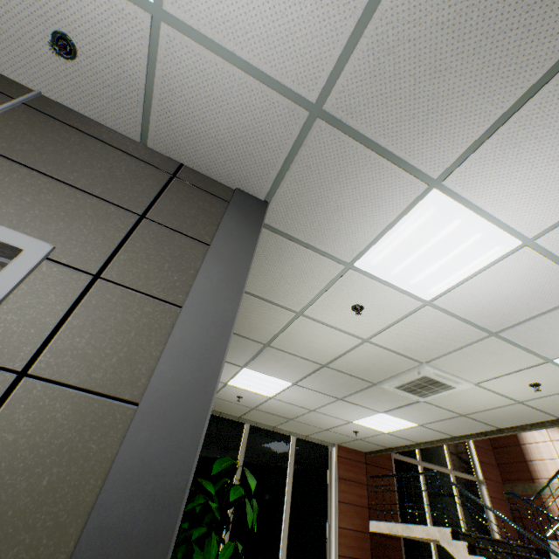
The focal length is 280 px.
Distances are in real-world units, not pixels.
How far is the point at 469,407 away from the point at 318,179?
503 cm

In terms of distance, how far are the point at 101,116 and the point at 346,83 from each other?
1.68 meters

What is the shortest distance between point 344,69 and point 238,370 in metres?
4.57

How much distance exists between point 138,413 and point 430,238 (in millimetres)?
2387

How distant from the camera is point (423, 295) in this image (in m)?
2.90

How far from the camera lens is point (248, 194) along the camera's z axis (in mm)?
2262

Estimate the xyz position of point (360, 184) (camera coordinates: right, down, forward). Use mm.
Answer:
(604, -709, 2090)

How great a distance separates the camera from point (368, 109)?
172 cm

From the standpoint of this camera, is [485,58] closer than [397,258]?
Yes

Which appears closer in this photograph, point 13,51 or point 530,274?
point 13,51

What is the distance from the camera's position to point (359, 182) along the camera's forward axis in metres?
2.08

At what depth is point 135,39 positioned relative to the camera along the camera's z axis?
162 cm

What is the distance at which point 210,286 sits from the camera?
161 centimetres

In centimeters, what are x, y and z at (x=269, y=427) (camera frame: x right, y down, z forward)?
(-27, 394, 743)

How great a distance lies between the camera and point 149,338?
4.36ft

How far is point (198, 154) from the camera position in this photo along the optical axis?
2.08 metres

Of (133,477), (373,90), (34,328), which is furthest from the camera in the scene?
(373,90)

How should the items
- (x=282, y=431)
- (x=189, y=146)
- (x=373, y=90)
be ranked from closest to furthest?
(x=373, y=90), (x=189, y=146), (x=282, y=431)

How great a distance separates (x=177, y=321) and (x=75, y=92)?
5.78ft

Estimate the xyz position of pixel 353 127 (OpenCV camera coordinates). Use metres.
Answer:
(0.48, -0.98, 1.80)

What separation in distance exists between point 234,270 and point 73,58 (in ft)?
5.35

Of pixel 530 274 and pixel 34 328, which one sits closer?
pixel 34 328

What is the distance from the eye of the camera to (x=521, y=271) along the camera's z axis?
98.0 inches
